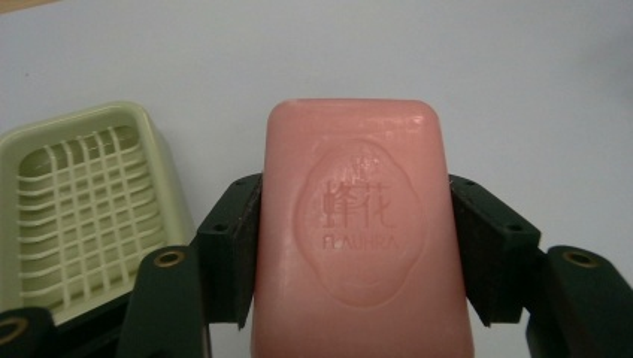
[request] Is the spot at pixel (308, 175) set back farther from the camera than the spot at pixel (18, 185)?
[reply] No
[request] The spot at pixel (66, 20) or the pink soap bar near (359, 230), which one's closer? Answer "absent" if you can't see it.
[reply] The pink soap bar near (359, 230)
